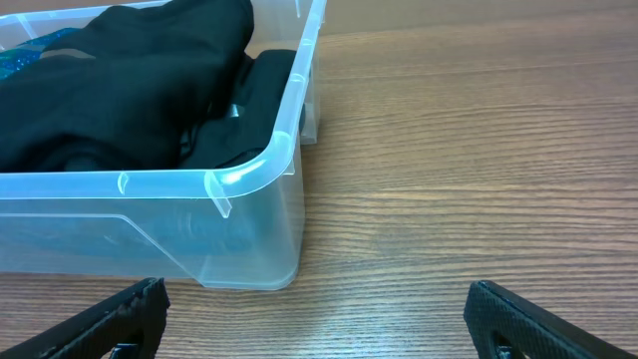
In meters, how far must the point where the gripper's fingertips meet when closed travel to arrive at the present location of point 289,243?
0.12

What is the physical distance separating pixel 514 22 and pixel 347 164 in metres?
0.43

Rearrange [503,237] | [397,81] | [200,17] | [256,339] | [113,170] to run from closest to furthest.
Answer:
1. [113,170]
2. [256,339]
3. [503,237]
4. [200,17]
5. [397,81]

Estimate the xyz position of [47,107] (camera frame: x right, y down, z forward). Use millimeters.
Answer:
(-161, -42, 191)

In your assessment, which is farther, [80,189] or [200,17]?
[200,17]

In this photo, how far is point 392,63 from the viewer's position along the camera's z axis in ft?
1.55

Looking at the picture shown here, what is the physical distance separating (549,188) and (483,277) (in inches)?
4.51

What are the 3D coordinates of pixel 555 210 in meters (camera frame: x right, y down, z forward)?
(0.197, 0.027, 0.263)

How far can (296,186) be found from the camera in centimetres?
23.3

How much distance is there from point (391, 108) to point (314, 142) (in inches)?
4.25

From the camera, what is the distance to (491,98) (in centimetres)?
38.3

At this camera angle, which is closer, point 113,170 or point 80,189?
point 80,189

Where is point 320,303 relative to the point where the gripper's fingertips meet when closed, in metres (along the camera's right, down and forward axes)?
(0.003, 0.055, 0.137)

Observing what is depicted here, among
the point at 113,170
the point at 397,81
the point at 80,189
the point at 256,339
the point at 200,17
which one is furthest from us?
the point at 397,81

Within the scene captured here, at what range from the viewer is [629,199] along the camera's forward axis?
0.863 ft

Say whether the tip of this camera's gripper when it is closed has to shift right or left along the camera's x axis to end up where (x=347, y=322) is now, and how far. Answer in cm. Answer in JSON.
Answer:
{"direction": "right", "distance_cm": 2.2}

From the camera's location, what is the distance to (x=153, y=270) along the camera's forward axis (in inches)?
9.60

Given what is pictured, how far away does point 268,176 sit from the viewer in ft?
0.47

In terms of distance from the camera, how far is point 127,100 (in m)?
0.20

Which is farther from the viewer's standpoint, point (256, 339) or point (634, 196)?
point (634, 196)

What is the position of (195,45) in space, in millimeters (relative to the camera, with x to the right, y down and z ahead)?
(-95, -105, 255)

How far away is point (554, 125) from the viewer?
0.34 m

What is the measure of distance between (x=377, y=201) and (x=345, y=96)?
0.603 ft

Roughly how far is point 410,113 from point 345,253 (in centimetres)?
20.3

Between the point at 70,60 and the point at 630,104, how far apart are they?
0.53 metres

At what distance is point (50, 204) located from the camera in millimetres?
169

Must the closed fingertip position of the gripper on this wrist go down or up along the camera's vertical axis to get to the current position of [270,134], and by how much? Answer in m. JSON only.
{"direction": "up", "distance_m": 0.064}
